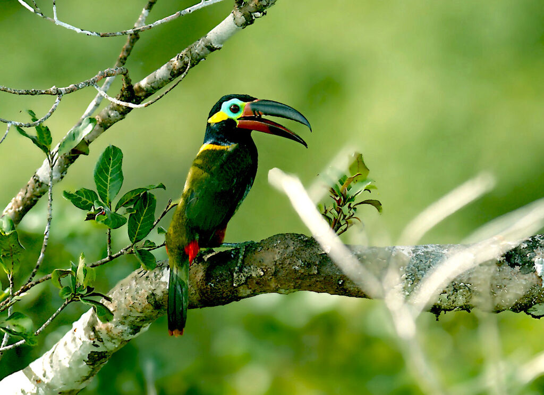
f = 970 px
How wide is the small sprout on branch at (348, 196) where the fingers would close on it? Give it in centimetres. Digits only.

5.4

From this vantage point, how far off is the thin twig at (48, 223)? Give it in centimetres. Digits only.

92.1

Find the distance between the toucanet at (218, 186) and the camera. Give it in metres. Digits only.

1.091

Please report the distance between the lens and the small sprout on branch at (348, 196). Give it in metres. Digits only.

0.939

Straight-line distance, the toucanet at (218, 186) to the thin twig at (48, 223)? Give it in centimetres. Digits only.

23.1

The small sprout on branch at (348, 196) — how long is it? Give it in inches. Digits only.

3.1

